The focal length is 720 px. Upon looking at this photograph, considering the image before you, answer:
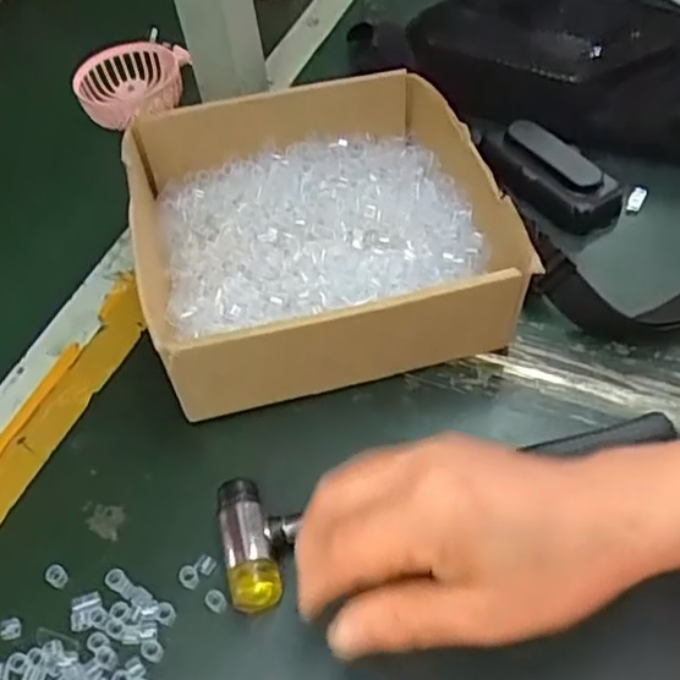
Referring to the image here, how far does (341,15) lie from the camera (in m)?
0.613

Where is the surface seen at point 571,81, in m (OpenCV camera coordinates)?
(0.163, -0.182, 0.508)

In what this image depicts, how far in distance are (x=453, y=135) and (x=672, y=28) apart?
0.180 m

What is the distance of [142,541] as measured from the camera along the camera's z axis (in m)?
0.371

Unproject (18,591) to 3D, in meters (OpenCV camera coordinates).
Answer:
(-0.157, 0.123, 0.355)

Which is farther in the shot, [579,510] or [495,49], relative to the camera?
[495,49]

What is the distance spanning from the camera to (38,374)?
44.2 cm

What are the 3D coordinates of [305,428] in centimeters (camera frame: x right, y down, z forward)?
(-2.0, 5.1, 41.4)

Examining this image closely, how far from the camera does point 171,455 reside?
40.6 cm

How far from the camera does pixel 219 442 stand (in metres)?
0.407

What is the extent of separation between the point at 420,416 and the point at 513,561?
0.540ft

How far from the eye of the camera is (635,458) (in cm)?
30.2

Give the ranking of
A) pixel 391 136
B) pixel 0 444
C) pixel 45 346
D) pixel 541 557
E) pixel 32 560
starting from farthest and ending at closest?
pixel 391 136, pixel 45 346, pixel 0 444, pixel 32 560, pixel 541 557

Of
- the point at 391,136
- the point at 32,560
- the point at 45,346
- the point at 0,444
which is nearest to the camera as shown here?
the point at 32,560

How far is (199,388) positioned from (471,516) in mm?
175

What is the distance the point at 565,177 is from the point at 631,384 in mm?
148

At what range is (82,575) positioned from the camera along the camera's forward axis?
35.9 cm

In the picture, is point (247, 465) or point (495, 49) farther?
point (495, 49)

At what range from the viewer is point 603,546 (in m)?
0.266

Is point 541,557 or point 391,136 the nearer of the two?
point 541,557

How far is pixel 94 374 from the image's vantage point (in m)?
0.437

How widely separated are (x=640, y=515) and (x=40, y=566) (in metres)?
0.282

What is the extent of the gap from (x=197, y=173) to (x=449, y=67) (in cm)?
20.6
